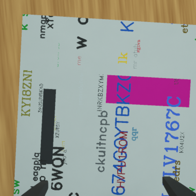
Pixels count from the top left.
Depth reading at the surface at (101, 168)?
roughly 19.5 cm
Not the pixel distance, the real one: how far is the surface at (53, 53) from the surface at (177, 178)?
roughly 14.8 cm
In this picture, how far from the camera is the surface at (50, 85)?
roughly 19.5 cm
